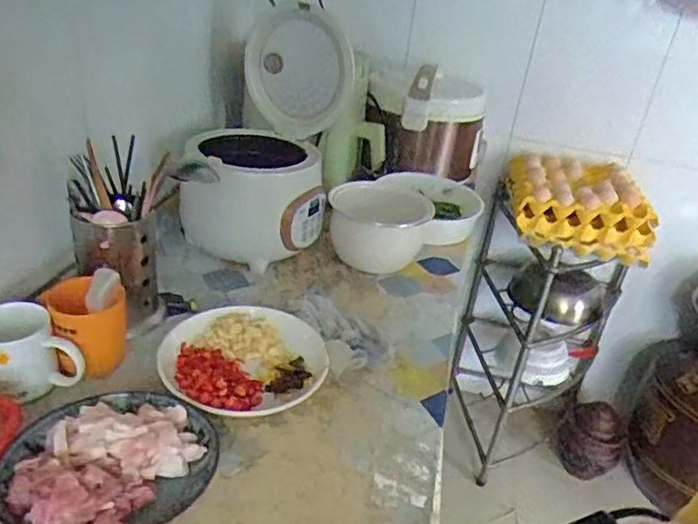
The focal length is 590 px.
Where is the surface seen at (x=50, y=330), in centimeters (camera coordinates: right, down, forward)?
(-33.4, 7.7, 66.3)

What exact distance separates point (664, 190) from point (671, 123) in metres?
0.176

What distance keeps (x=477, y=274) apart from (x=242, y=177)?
3.425ft

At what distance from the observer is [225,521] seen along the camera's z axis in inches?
22.48

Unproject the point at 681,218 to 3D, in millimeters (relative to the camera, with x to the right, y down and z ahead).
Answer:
(912, -121, 1628)

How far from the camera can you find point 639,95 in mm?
1522

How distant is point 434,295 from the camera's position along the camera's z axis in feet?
3.230

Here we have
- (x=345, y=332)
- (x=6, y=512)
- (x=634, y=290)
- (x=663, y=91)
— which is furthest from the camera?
(x=634, y=290)

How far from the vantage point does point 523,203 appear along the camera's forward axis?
4.487ft

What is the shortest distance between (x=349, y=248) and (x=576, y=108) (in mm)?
907

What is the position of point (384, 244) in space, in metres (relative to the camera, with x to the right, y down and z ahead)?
(0.062, -0.031, 1.024)

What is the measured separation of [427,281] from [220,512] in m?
0.553

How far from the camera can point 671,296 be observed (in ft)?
5.558

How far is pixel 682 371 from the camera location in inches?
61.49

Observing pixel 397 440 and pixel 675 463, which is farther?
pixel 675 463

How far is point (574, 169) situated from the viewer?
5.034ft

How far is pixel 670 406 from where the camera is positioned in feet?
5.110

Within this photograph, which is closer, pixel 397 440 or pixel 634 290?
pixel 397 440

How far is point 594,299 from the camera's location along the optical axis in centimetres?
154.5

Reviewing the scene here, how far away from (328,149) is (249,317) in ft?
1.553

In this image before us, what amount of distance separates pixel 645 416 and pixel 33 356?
1525 mm

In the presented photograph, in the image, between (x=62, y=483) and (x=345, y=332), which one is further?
(x=345, y=332)

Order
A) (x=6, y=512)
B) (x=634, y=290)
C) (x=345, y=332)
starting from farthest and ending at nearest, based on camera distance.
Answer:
1. (x=634, y=290)
2. (x=345, y=332)
3. (x=6, y=512)
